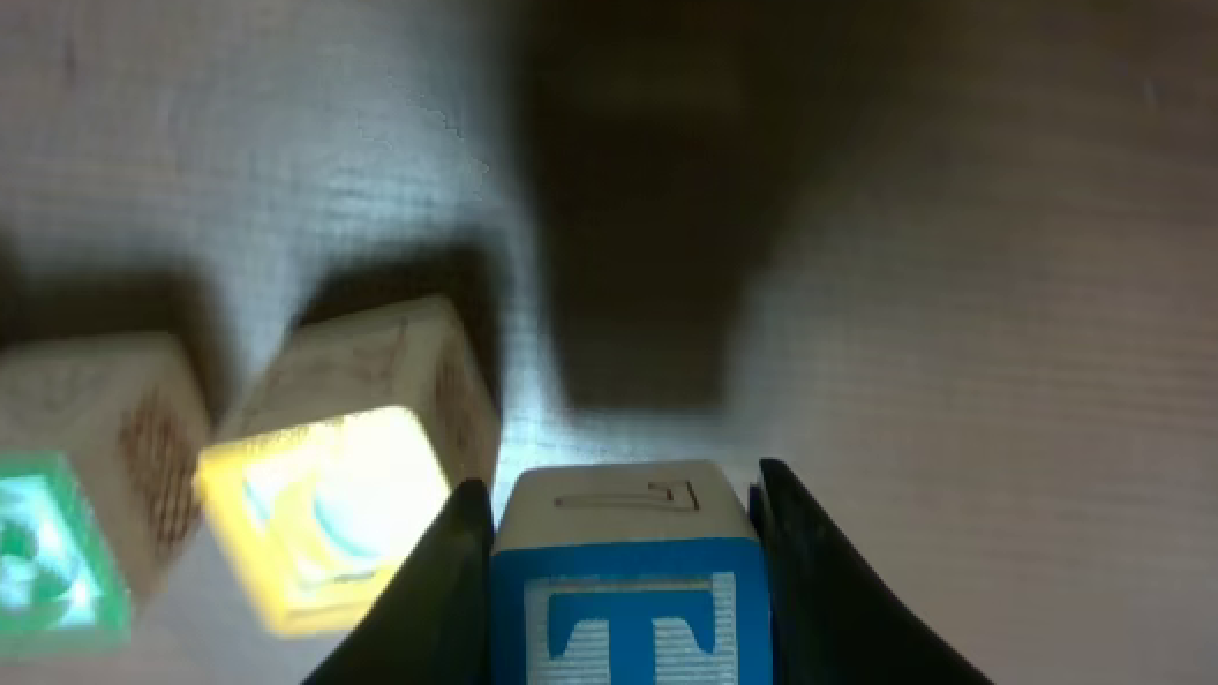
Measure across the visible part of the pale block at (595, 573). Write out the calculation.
Physical size ≈ 2.7 cm
Edges: (492, 573), (764, 573)
Size in pixels = 764 - 492 = 272 px
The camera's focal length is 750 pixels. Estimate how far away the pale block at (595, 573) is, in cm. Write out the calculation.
Distance = focal length * physical size / size in pixels = 750 * 2.7 / 272 = 7.4 cm
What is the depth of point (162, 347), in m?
0.118
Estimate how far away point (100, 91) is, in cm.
10.3
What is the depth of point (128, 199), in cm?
10.9
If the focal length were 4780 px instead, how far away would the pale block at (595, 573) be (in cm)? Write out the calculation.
Distance = focal length * physical size / size in pixels = 4780 * 2.7 / 272 = 47.4 cm
